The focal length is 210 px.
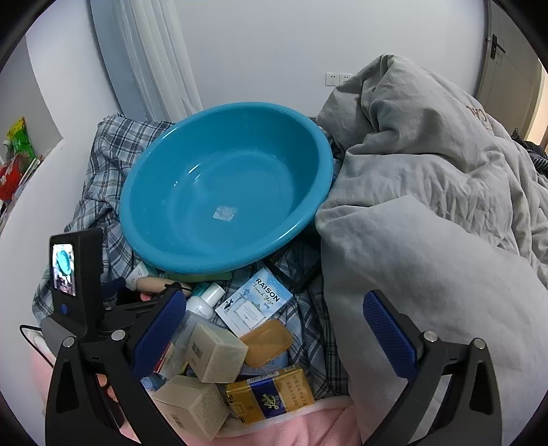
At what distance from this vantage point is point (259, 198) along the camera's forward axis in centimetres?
36.1

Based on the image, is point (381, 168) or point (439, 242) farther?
point (381, 168)

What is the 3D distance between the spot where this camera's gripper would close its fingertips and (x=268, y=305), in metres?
0.13

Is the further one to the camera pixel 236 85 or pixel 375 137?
pixel 236 85

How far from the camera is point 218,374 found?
0.17 metres

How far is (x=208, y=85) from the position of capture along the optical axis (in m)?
1.05

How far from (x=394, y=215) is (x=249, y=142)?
34.3 centimetres

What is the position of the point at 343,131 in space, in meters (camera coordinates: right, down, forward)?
(0.121, -0.168, 0.319)

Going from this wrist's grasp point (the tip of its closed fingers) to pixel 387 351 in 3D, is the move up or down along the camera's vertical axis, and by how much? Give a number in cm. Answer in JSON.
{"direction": "down", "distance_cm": 1.9}

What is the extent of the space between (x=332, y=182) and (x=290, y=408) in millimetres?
280

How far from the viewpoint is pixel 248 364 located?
201mm

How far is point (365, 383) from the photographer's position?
11.2cm

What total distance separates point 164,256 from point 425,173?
12.09 inches

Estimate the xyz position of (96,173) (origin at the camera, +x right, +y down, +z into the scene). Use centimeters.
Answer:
(-41.9, -13.1, 35.6)

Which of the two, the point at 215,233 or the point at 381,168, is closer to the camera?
the point at 381,168

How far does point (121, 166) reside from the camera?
35.8 cm

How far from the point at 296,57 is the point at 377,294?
1.31 meters

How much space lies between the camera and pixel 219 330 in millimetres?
214

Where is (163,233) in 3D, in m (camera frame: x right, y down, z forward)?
(-0.181, 0.007, 0.317)

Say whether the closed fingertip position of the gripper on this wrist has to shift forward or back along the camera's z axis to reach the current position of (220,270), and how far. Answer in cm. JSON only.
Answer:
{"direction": "forward", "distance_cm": 8.3}

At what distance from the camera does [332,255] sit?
0.19 meters

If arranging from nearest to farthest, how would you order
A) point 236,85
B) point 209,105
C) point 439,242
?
point 439,242 < point 236,85 < point 209,105

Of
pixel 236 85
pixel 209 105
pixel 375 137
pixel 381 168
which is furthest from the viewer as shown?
pixel 209 105

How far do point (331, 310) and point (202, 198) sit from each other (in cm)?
29.8

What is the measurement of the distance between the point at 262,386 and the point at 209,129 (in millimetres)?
440

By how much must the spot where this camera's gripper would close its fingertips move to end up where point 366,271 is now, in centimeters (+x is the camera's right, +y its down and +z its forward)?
(7.1, -0.4, 1.9)

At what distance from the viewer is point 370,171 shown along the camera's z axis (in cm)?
21.2
